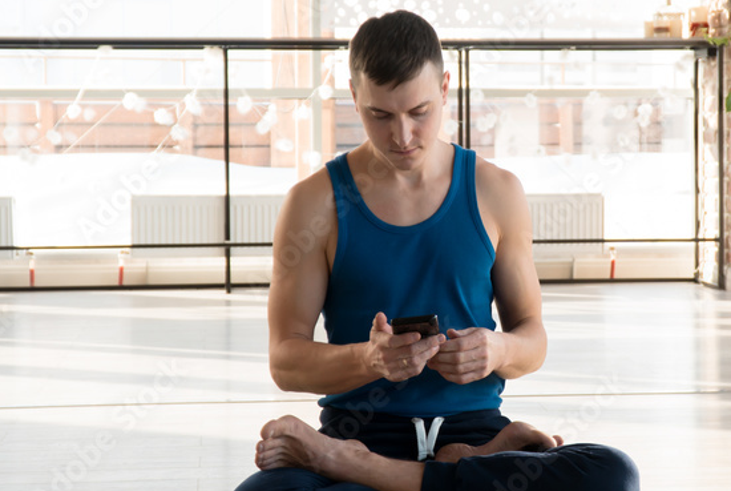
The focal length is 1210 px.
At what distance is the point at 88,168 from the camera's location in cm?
540

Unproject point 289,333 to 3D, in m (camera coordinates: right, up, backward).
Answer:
(-0.11, -0.13, -1.82)

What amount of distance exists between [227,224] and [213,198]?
5.1 inches

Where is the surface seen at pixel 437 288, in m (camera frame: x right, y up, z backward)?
(0.11, -0.06, -1.81)

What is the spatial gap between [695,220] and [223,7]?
244 centimetres

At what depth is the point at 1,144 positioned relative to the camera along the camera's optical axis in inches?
209

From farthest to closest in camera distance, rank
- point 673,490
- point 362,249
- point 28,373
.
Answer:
point 28,373, point 673,490, point 362,249

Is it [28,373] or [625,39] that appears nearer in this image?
[28,373]

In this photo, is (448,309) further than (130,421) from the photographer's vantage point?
No

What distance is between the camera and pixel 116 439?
8.66 ft

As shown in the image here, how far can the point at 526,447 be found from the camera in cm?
178

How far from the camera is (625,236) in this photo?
5.45 metres

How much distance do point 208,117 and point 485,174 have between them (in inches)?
144

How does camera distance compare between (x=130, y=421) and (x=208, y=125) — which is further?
(x=208, y=125)

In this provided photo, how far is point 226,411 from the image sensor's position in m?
2.89

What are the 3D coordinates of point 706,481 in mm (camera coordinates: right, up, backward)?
(626, -432, -2198)

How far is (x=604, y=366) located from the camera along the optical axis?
3.40 meters

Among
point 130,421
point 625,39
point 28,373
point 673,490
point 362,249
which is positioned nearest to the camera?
point 362,249

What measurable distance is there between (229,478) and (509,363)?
2.53 feet

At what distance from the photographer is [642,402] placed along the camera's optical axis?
114 inches

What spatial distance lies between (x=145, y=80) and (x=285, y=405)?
2.88 meters

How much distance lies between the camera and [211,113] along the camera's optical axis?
5.39 m

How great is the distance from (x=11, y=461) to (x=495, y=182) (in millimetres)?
1194
